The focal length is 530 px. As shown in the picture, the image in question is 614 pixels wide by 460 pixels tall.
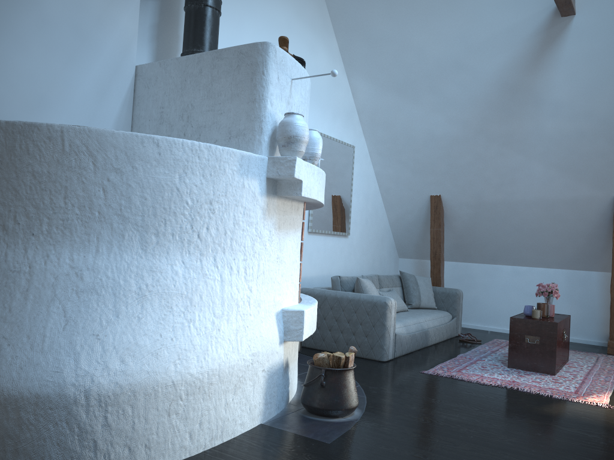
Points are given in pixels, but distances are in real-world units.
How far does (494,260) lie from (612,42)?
329cm

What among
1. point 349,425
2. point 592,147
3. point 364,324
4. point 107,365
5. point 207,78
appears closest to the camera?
point 107,365

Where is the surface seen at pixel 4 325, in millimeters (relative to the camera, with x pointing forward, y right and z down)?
(2342, -1332, 421)

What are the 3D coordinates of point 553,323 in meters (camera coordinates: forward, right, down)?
(4.95, 2.29, 0.87)

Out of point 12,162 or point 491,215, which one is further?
point 491,215

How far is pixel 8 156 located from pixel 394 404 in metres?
2.82

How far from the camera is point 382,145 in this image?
7.25 meters

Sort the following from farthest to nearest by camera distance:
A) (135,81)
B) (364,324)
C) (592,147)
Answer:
(592,147)
(364,324)
(135,81)

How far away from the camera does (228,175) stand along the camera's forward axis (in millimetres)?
2991

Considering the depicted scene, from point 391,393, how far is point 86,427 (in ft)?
7.73

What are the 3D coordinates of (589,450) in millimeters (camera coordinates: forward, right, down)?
(3019, 1602, 1255)

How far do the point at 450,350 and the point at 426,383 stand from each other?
168cm

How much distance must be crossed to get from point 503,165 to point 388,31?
216cm

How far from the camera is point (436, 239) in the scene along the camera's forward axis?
24.3ft

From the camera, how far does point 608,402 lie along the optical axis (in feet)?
13.3

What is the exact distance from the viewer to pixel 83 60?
11.5ft

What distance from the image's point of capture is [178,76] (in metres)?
3.63

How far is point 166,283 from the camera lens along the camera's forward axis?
8.85ft

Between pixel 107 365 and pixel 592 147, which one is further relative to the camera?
pixel 592 147

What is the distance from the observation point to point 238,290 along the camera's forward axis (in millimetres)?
3015

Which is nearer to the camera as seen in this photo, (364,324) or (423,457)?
(423,457)

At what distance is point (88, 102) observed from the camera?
3.56 metres

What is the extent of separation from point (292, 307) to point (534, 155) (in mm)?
4223
